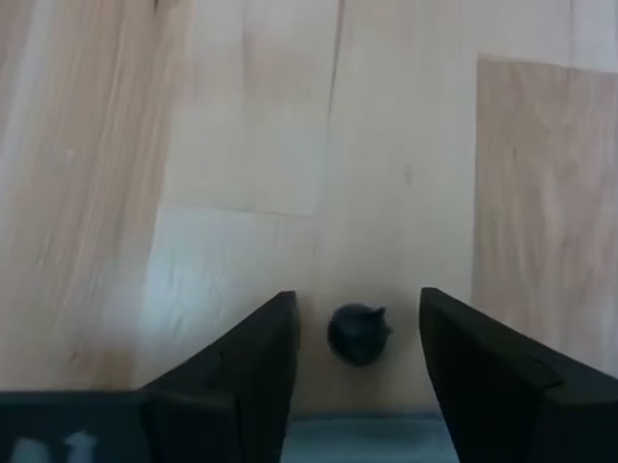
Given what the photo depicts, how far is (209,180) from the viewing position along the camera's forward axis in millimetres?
110

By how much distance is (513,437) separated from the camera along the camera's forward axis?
6.3cm

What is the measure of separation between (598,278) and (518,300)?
0.024 m

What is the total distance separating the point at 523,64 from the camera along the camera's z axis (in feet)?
0.395

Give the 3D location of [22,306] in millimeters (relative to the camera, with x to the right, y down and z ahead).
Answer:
(-70, 18, 103)

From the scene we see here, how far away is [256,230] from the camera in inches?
4.28

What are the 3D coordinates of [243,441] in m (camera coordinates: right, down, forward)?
(-0.009, 0.031, 0.060)

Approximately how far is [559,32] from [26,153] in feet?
0.505

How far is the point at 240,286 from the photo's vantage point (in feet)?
0.349

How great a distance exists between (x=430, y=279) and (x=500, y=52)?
70 mm

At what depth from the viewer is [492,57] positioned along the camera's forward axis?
12.0cm

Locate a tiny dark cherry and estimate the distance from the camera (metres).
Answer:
(358, 333), 0.103 metres

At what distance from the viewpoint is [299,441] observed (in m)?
0.096

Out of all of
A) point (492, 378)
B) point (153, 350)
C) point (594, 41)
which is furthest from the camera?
point (594, 41)

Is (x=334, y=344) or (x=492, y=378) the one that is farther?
(x=334, y=344)

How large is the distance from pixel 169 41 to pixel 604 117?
0.414 ft

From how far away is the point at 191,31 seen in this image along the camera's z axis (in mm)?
116
